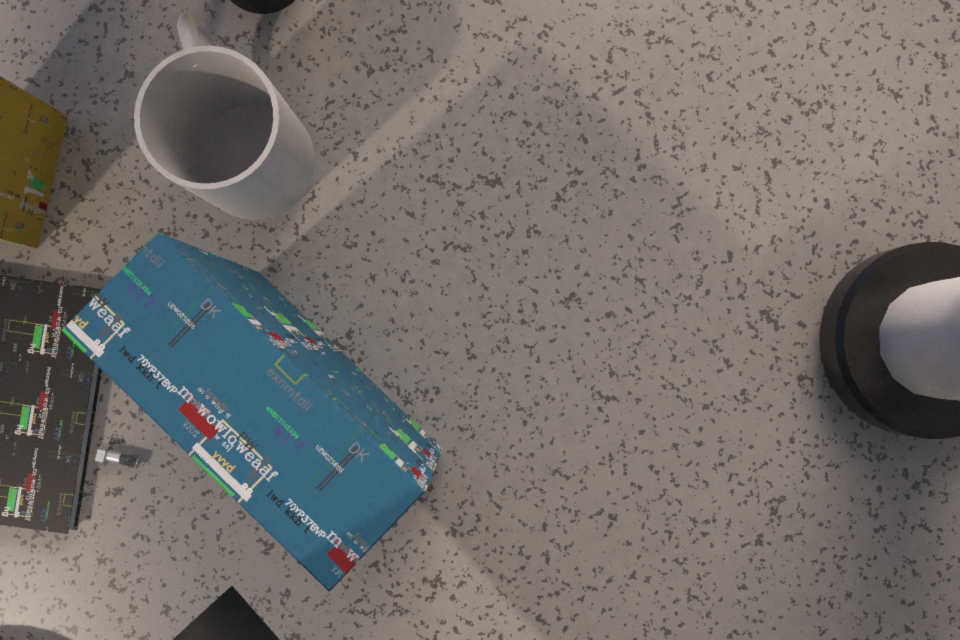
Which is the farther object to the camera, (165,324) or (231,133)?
(231,133)

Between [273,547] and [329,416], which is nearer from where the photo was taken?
[329,416]

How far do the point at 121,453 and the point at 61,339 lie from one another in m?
0.081

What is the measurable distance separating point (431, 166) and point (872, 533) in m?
0.369

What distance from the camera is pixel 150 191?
2.029 feet

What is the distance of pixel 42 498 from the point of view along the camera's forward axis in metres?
0.596

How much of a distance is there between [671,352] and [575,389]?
2.62 inches

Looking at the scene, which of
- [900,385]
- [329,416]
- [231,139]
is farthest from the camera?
[231,139]

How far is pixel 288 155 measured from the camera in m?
0.544

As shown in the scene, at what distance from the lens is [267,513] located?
41.5cm

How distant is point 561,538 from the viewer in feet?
1.999

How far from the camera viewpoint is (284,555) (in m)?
0.609

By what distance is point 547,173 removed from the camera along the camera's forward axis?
61.9 centimetres

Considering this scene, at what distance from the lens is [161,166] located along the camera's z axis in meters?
0.509

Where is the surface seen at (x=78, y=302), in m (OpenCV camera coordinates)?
(-0.253, -0.011, 0.601)

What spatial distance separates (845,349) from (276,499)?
357 millimetres

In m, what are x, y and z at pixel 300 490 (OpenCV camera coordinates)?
(-0.078, 0.074, 0.416)
